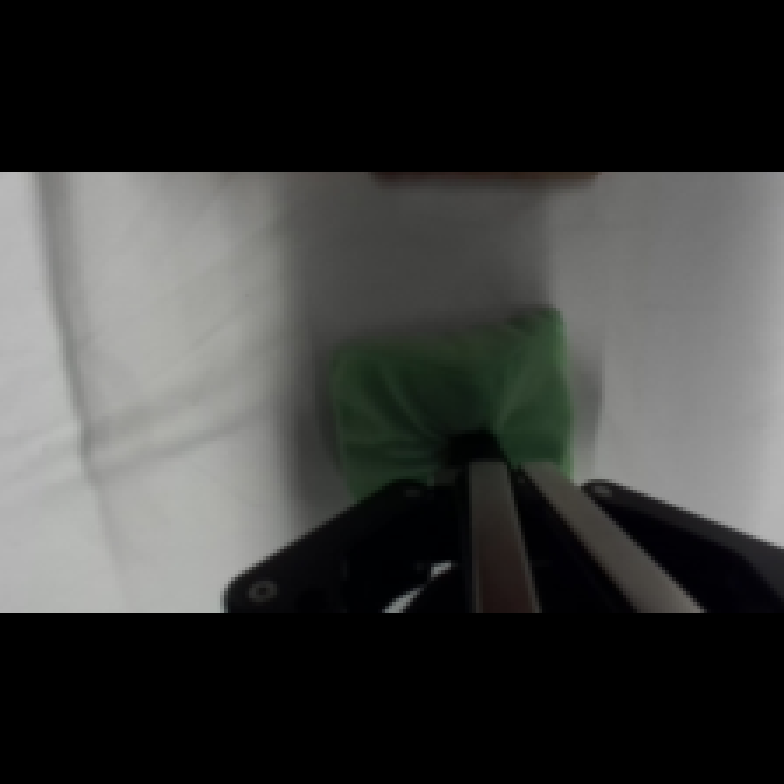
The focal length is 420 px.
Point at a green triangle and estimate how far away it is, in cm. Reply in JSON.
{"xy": [453, 407], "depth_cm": 15.9}
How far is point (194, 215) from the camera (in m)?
0.158
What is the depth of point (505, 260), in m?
0.171
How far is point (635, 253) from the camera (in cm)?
17.4
